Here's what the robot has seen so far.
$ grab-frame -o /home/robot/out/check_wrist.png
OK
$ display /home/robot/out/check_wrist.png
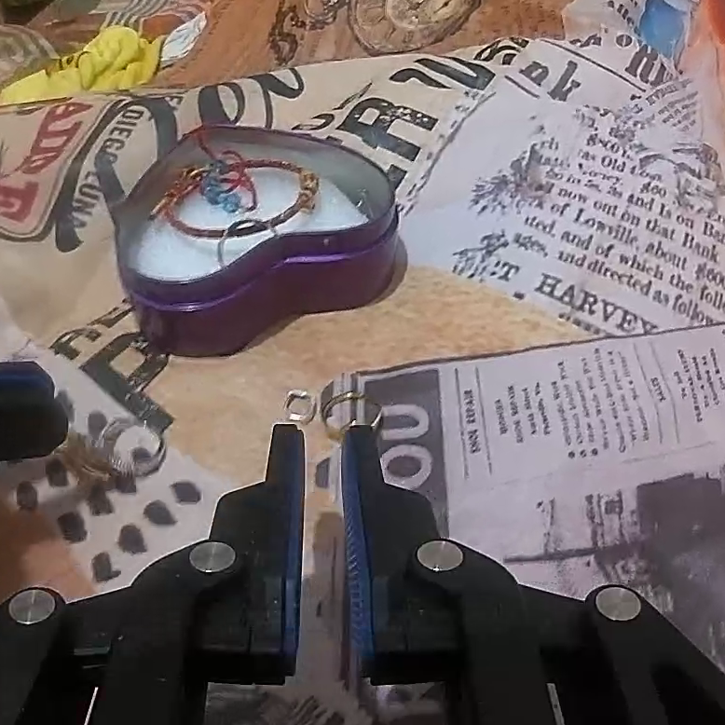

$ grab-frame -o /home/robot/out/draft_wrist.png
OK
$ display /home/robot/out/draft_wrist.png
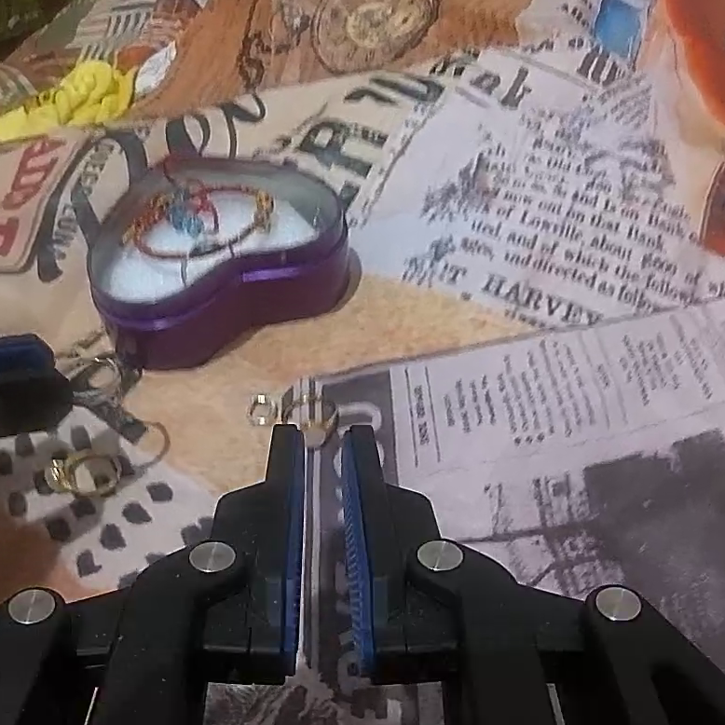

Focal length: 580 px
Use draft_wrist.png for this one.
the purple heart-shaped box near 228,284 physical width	0.100 meters.
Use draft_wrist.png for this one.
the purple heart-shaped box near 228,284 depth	0.200 meters.
